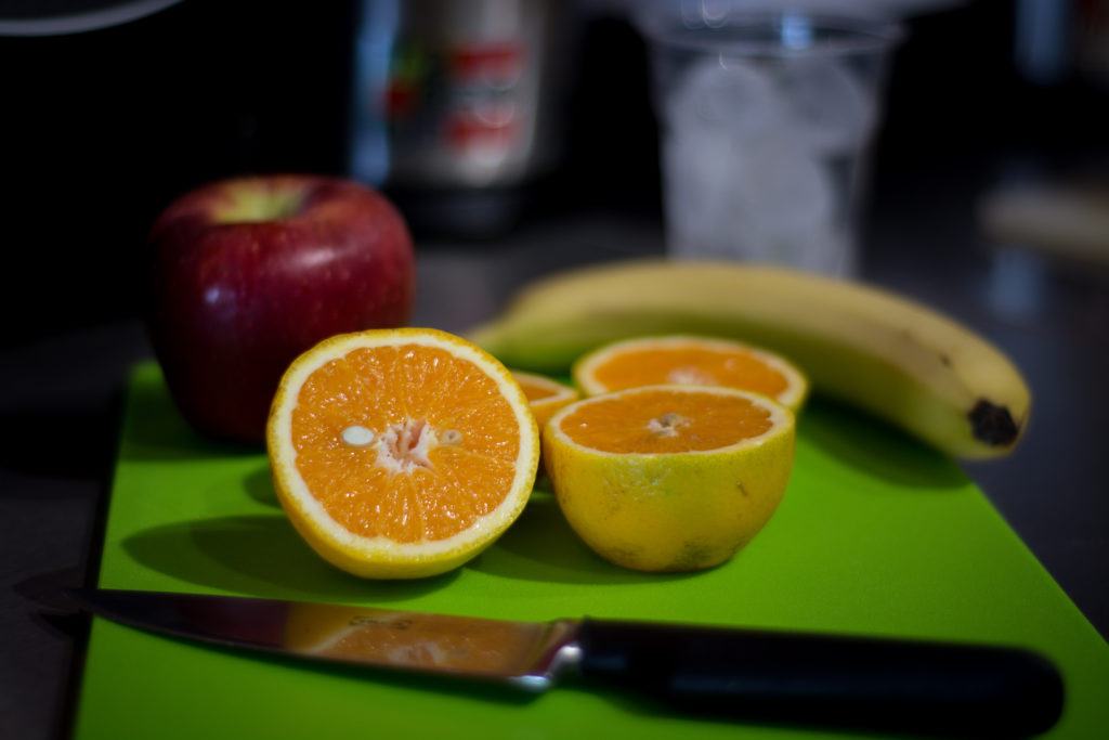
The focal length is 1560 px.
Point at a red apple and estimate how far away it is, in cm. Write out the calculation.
Location: (268, 287)
Endpoints: (164, 367), (382, 196)
Size in pixels = sqrt((382 - 164)^2 + (367 - 196)^2) = 277 px
True size ≈ 7.9 cm
Depth = focal length * true size / size in pixels = 1560 * 7.9 / 277 = 44.5 cm
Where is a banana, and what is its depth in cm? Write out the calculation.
Location: (791, 325)
Endpoints: (520, 289), (1026, 387)
Size in pixels = sqrt((1026 - 520)^2 + (387 - 289)^2) = 515 px
True size ≈ 16.4 cm
Depth = focal length * true size / size in pixels = 1560 * 16.4 / 515 = 49.7 cm
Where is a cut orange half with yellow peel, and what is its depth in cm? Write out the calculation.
Location: (402, 451)
Endpoints: (266, 437), (537, 464)
Size in pixels = sqrt((537 - 266)^2 + (464 - 437)^2) = 272 px
True size ≈ 6.8 cm
Depth = focal length * true size / size in pixels = 1560 * 6.8 / 272 = 39.0 cm
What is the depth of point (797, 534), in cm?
41.6
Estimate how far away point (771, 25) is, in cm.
59.8
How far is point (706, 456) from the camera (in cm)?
37.7
